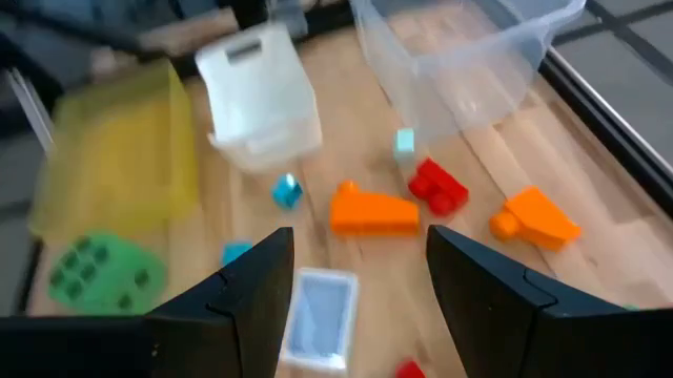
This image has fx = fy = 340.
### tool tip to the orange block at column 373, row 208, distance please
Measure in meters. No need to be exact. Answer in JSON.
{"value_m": 0.26}

